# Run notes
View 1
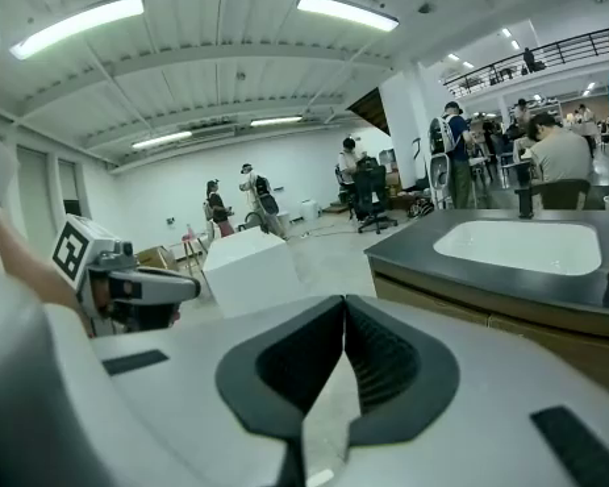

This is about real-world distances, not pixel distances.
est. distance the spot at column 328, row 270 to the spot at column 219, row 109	343 centimeters
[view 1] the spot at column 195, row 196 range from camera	446 centimeters
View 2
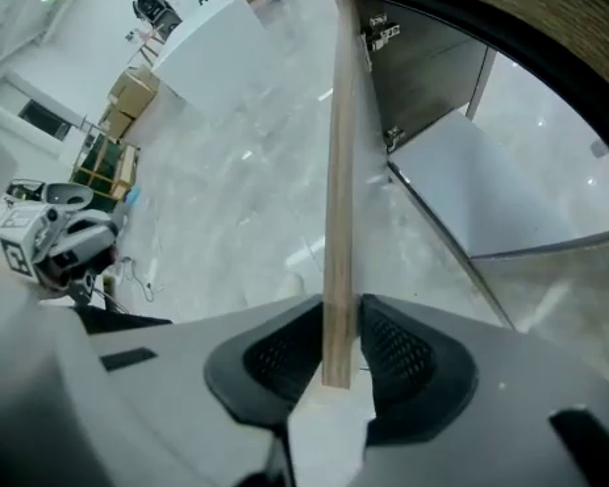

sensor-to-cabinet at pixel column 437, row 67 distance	27 centimeters
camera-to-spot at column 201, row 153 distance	132 centimeters
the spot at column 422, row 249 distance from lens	66 centimeters
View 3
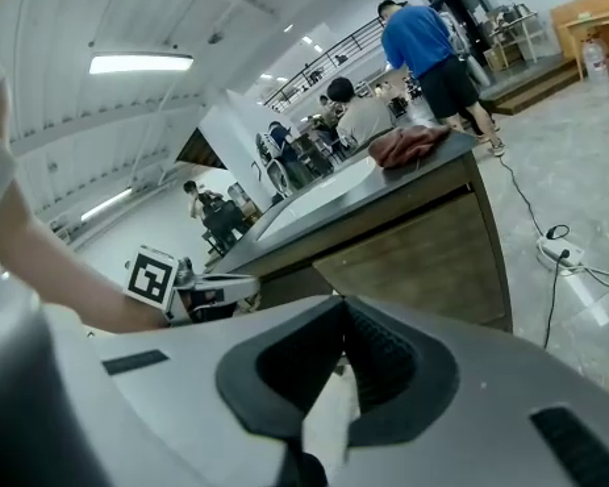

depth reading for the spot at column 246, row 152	383 centimeters
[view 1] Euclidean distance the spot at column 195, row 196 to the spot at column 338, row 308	517 centimeters
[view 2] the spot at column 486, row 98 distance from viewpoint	51 centimeters
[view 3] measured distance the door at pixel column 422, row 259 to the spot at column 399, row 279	8 centimeters
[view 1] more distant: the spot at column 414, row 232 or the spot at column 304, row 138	the spot at column 304, row 138
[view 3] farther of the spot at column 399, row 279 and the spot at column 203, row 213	the spot at column 203, row 213
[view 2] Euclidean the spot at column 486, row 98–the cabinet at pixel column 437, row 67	63 centimeters
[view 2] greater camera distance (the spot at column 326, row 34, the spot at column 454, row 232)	the spot at column 326, row 34
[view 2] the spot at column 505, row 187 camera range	35 centimeters
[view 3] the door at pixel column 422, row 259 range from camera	37 centimeters
